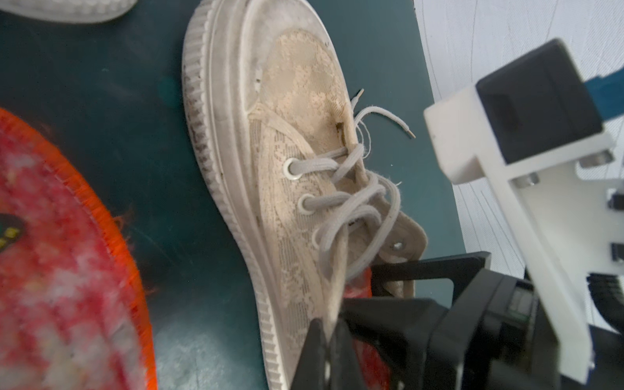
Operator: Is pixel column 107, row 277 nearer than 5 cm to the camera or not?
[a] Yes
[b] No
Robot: b
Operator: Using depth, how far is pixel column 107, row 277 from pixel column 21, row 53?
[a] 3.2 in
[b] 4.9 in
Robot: a
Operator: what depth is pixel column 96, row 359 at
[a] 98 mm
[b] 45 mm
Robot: a
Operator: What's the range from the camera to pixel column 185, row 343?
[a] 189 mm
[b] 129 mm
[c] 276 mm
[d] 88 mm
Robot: b
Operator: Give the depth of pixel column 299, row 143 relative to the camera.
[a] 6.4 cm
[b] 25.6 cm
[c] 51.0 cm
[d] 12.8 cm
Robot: d
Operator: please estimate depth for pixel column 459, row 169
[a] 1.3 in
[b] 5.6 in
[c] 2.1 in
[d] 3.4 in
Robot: d
